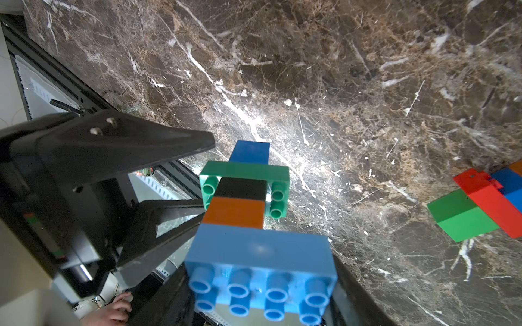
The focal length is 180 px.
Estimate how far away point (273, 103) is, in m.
0.247
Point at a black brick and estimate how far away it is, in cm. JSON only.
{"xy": [240, 188], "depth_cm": 11.6}
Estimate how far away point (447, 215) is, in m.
0.202
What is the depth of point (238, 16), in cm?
21.6
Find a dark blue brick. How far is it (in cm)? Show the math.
Location: (249, 150)
Opposite edges: (232, 151), (269, 153)
Size in pixels = sqrt((269 - 232)**2 + (153 - 151)**2) = 37 px
Physical size ~ 3.1 cm
Depth = focal length * physical size / size in pixels = 180 * 3.1 / 37 = 15.1 cm
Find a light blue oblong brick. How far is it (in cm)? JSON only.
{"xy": [259, 253], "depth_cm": 8.0}
